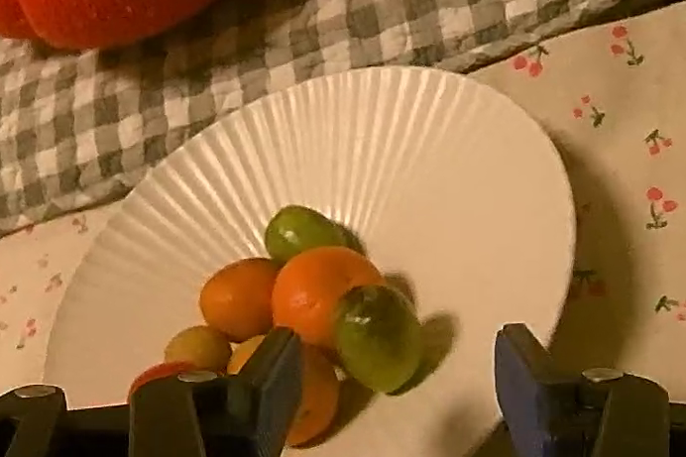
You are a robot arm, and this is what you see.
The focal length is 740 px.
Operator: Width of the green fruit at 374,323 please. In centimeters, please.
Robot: 2.6 centimeters.
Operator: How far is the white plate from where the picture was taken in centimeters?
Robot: 27.7 centimeters.
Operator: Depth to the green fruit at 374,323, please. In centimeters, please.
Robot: 21.6 centimeters.
